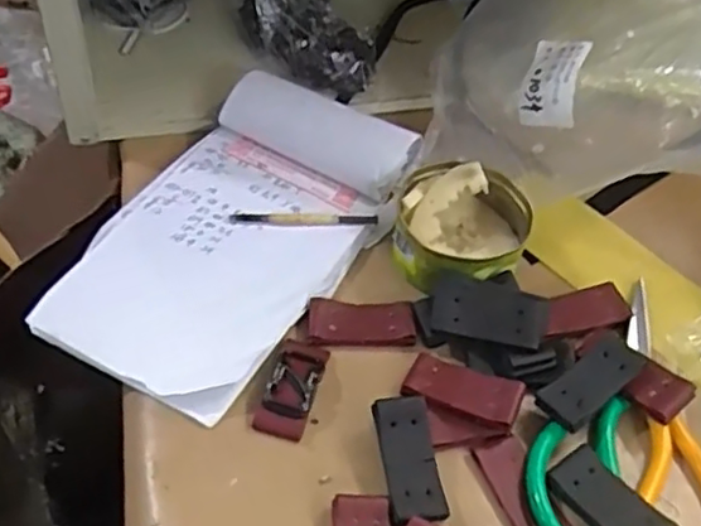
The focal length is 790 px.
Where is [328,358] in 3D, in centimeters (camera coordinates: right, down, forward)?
(-1.2, 5.4, 44.3)

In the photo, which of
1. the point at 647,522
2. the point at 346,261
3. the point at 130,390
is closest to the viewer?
the point at 647,522

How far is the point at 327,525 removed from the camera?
385 mm

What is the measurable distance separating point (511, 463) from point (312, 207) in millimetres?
204

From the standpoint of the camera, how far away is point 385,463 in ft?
1.295

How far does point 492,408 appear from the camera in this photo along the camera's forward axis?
1.369ft

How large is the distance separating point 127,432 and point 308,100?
25.2 cm

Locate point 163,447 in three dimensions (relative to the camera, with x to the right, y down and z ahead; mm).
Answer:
(-96, 94, 405)

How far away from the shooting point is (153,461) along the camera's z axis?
15.76 inches

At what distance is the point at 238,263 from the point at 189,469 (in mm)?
132

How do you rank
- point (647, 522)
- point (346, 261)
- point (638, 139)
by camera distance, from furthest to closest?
point (638, 139), point (346, 261), point (647, 522)

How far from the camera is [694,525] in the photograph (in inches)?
15.60

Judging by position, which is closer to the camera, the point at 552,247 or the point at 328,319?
the point at 328,319

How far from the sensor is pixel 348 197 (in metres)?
0.515

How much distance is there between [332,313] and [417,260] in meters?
0.060

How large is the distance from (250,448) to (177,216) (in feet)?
0.523

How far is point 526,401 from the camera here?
0.430 meters

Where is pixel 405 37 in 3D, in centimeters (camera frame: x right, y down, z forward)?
(4.5, -18.4, 64.2)

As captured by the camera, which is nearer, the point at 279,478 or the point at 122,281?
the point at 279,478

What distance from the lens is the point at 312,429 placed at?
418 mm

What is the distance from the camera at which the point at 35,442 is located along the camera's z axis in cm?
78.1

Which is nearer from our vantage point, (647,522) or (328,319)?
(647,522)

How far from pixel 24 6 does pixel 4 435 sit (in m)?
1.005
